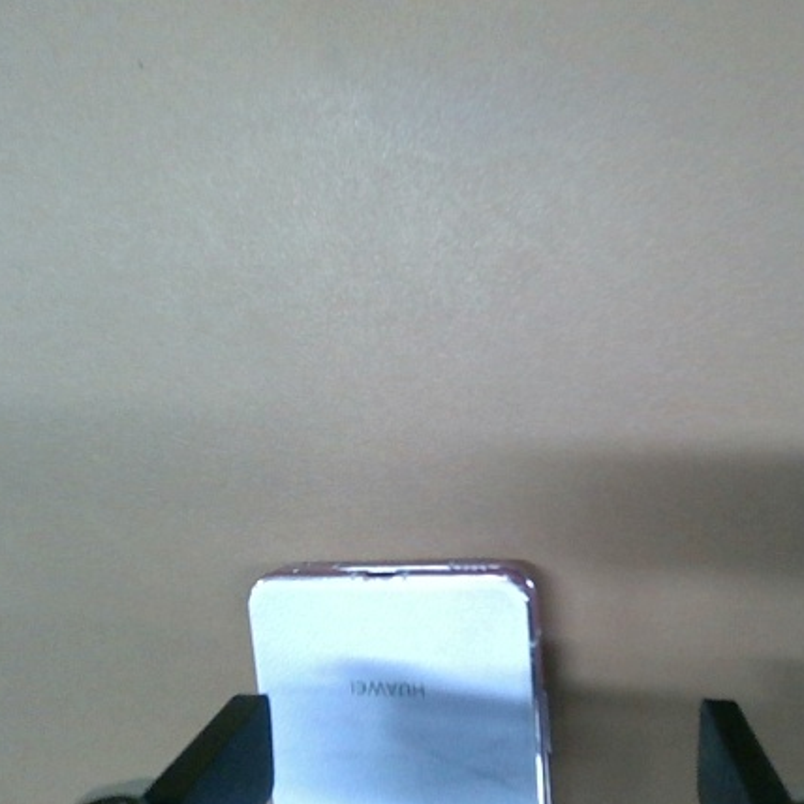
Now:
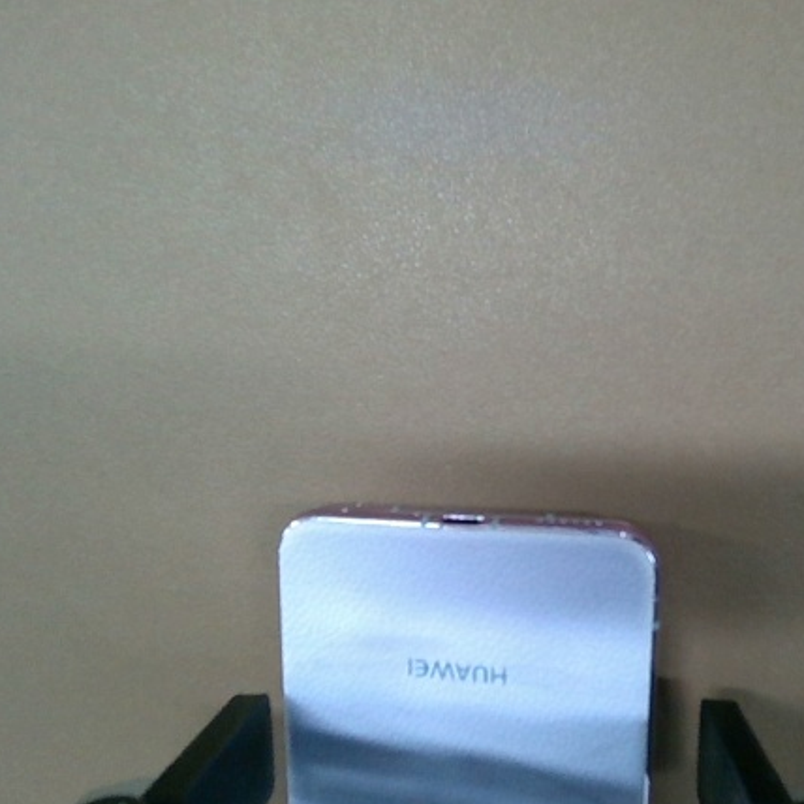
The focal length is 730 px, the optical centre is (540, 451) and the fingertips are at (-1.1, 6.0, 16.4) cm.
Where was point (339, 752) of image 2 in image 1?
[306, 756]
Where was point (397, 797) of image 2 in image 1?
[352, 788]
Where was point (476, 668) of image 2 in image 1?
[401, 685]
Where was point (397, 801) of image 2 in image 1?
[353, 791]
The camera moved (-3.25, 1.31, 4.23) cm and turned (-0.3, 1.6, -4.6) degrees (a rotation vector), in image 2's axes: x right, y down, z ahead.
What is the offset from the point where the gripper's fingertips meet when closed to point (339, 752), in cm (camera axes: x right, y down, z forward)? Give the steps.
Same point in image 1: (306, 756)
Lens distortion: small
With the camera's turn undone = (306, 756) rotated by (0.3, -1.6, 4.6) degrees = (260, 734)
Shift in x = 260 - 339 = -79 px
Pixels from centre = 260 - 540 = -280 px
Depth = (focal length · move right - pixels from centre · move ahead) / shift = (730 · (-3.25) - (-280) · 4.23) / (-79) = (-2372.5 - (-1184.4)) / (-79) = -1188.1 / (-79) = 15.0 cm
Right of the camera = (x - centre x) · depth / focal length = (339 - 540) · 15.0 / 730 = -4.1 cm
Down from the camera = (y - centre y) · depth / focal length = (752 - 451) · 15.0 / 730 = 6.2 cm
Offset = (right, down, depth) - fingertips = (-4.1, 6.2, 15.0) - (-1.1, 6.0, 16.4) = (-3.0, 0.2, -1.4) cm
Is that point where the fingertips would close? maybe
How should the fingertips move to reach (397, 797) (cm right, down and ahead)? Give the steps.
Same point in image 1: (352, 788)
Lens distortion: small
With the camera's turn undone = (352, 788) rotated by (0.3, -1.6, 4.6) degrees = (304, 769)
Shift in x = 304 - 397 = -93 px
Pixels from centre = 304 - 540 = -236 px
Depth = (focal length · move right - pixels from centre · move ahead) / shift = (730 · (-3.25) - (-236) · 4.23) / (-93) = (-2372.5 - (-998.28)) / (-93) = -1374.22 / (-93) = 14.8 cm
Right of the camera = (x - centre x) · depth / focal length = (397 - 540) · 14.8 / 730 = -2.9 cm
Down from the camera = (y - centre y) · depth / focal length = (797 - 451) · 14.8 / 730 = 7.0 cm
Offset = (right, down, depth) - fingertips = (-2.9, 7.0, 14.8) - (-1.1, 6.0, 16.4) = (-1.8, 1.0, -1.6) cm
Is that point where the fingertips would close? yes
